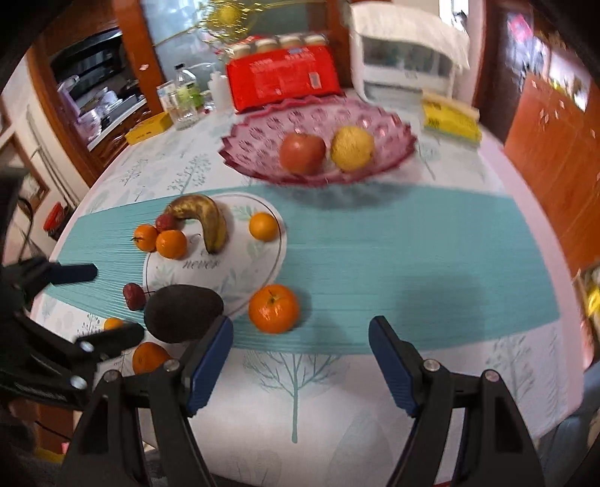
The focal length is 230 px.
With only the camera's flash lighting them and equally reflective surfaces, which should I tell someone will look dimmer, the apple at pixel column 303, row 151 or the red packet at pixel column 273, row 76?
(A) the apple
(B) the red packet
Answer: (B) the red packet
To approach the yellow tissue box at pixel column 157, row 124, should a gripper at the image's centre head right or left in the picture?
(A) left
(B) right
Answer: (A) left
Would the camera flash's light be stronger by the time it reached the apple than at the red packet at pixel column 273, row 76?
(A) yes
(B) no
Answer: (A) yes
